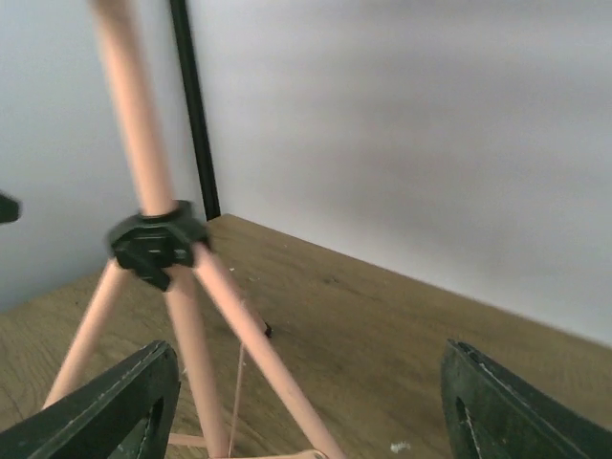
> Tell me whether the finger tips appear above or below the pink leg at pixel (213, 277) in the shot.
Below.
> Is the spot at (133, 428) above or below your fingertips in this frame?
Below.
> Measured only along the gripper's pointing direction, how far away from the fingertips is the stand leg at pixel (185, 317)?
14.0 cm.
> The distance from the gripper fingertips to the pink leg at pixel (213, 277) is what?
14.3 cm.
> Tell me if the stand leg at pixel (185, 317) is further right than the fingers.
No.
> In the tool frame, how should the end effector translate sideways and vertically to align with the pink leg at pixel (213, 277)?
Left: 5.8 cm; down: 5.1 cm.
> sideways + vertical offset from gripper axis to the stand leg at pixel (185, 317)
Left: 8.7 cm; down: 9.7 cm.
